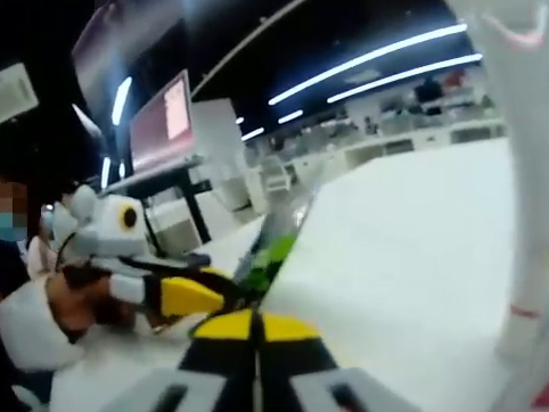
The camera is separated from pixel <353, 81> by 4.49 m.
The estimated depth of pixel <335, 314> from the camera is 0.17 m.
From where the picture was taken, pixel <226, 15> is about 2.24 m away.
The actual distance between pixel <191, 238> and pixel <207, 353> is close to 1.91 m.
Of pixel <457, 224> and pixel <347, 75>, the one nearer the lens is pixel <457, 224>.
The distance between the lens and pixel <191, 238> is 1.86 m.
